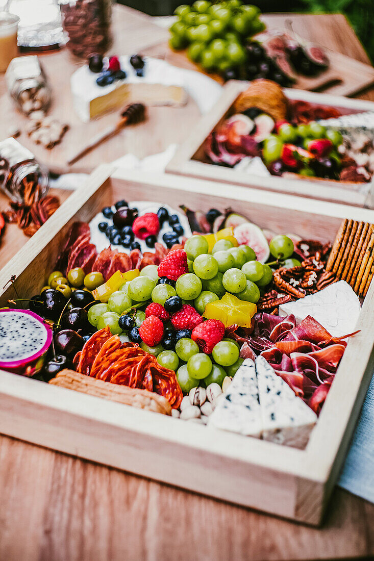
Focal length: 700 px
The physical width of the glass jar at x=28, y=84 comes out to 5.9 centimeters.
From the camera's viewpoint, the farther of the cracker at x=357, y=251 and the glass jar at x=28, y=84 is the glass jar.
